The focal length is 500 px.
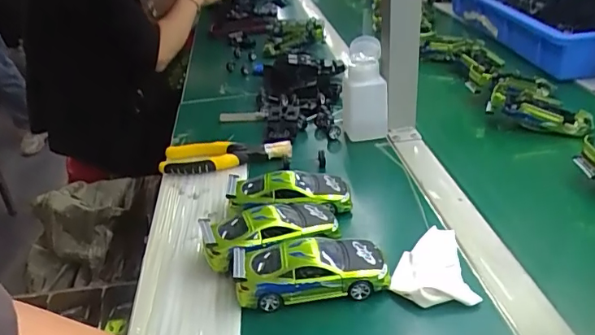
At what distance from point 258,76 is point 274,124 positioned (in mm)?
257

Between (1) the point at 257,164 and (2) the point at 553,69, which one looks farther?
(2) the point at 553,69

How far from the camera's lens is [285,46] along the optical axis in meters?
1.066

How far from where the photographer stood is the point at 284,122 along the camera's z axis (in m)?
0.722

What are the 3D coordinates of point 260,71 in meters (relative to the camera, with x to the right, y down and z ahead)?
(-0.072, -0.187, 0.966)

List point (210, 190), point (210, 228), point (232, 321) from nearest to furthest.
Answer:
point (232, 321) → point (210, 228) → point (210, 190)

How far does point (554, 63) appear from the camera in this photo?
2.839ft

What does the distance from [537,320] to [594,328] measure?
0.255 metres

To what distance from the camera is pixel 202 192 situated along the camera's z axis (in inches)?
23.34

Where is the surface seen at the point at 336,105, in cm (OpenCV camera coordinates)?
(6.0, -9.7, 77.7)

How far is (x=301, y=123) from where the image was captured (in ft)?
2.369

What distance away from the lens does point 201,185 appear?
0.604 metres

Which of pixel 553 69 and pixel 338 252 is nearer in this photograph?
pixel 338 252

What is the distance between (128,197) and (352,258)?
71.0 centimetres

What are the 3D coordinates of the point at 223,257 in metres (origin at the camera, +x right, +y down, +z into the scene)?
(-0.066, 0.081, 0.448)

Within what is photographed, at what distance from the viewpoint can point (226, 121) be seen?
78.2 cm

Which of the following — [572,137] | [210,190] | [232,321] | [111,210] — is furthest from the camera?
[111,210]

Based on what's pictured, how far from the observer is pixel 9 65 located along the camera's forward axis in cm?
235.1

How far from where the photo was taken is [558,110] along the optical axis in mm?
665

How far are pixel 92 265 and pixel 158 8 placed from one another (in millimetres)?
867

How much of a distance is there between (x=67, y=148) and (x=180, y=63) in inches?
38.03

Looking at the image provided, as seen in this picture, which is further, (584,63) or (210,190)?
(584,63)

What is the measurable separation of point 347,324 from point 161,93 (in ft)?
3.098
